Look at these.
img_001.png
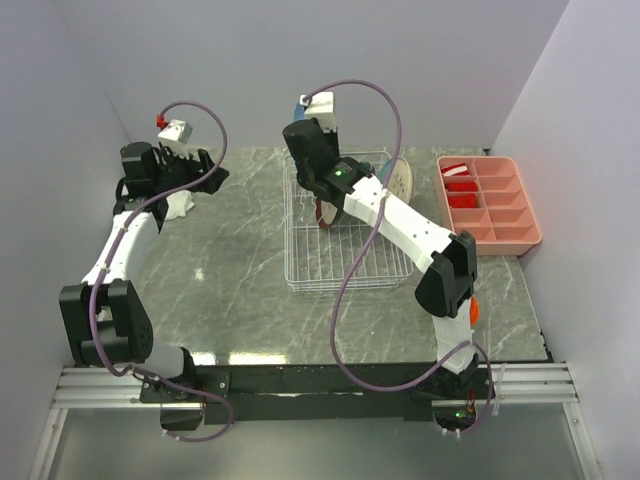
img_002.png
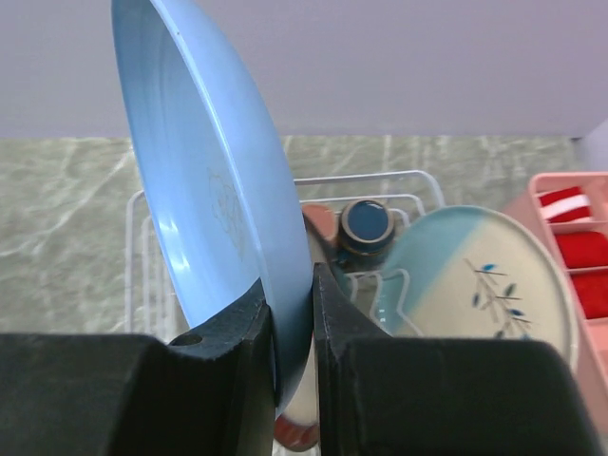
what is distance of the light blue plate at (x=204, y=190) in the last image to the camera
22.0 cm.
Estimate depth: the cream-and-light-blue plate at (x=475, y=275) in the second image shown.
33.0 cm.
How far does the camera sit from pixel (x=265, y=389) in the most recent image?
9.1 cm.
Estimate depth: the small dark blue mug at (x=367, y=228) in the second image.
37.9 cm.
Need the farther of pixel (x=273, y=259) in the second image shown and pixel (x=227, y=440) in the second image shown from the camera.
Pixel (x=273, y=259) in the second image shown.
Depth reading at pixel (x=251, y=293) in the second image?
10.9 cm.
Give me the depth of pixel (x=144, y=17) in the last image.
17.4 cm.
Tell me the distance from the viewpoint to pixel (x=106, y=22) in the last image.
35.1 cm.
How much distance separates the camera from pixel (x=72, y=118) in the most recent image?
45.9 cm.
